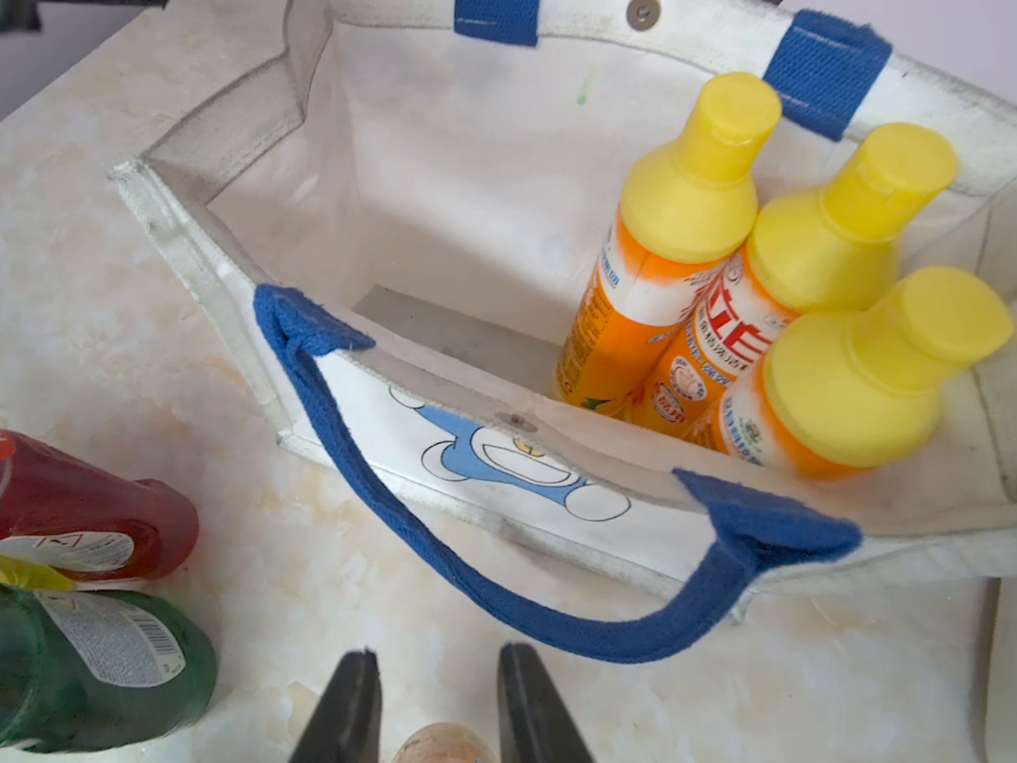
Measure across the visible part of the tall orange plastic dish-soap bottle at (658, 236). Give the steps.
Physical size: about 4.7 cm
Edges: (619, 209), (712, 275)
Size in pixels = sqrt((712 - 619)^2 + (275 - 209)^2) = 114 px
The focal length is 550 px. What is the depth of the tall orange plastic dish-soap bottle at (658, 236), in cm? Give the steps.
Distance = focal length * physical size / size in pixels = 550 * 4.7 / 114 = 22.7 cm
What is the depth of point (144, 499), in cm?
29.6
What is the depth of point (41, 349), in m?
0.429
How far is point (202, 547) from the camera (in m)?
0.365
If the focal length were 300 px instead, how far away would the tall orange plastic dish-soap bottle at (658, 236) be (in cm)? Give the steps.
Distance = focal length * physical size / size in pixels = 300 * 4.7 / 114 = 12.4 cm
